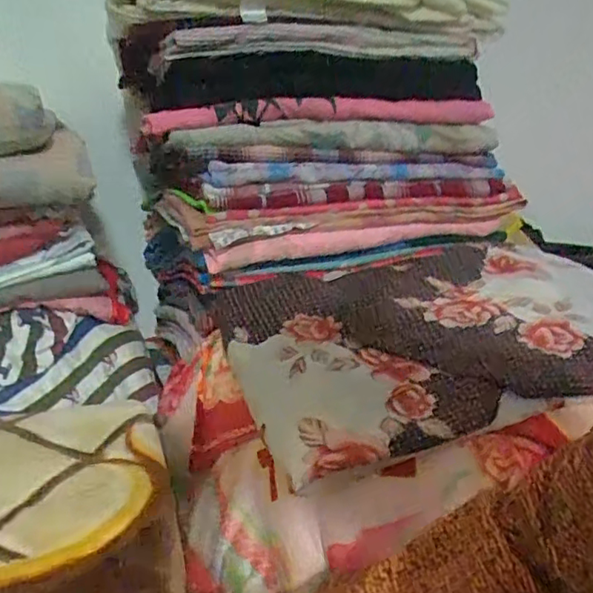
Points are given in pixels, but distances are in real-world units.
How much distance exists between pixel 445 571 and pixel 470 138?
726 millimetres

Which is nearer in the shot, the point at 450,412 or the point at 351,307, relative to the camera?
the point at 450,412

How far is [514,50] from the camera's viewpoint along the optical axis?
3.059 ft

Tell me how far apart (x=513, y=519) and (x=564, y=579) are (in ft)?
0.15

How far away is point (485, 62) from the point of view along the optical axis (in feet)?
3.05

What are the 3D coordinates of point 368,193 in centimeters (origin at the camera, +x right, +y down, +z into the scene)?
(10.8, -15.4, 87.2)

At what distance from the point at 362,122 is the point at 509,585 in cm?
66.8

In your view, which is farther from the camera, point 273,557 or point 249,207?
point 249,207

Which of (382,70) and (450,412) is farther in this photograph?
(382,70)

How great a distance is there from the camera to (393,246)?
0.92 meters

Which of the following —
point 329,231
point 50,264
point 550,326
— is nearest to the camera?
point 550,326

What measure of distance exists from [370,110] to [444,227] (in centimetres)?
22.3

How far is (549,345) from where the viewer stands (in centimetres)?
59.5

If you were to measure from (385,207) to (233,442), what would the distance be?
1.467 feet

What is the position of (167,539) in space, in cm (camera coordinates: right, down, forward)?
(-11.1, 21.0, 50.6)

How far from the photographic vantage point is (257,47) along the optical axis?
80.3cm

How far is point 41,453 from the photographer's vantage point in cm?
63.2

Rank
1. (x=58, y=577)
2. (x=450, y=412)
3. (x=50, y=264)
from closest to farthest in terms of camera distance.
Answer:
1. (x=58, y=577)
2. (x=450, y=412)
3. (x=50, y=264)

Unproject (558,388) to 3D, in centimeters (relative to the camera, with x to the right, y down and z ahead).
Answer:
(25.4, 8.9, 56.8)

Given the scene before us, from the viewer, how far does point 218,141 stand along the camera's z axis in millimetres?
774

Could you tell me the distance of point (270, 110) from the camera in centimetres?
79.4

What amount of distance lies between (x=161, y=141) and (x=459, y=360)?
0.46 m

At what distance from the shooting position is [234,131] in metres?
0.78
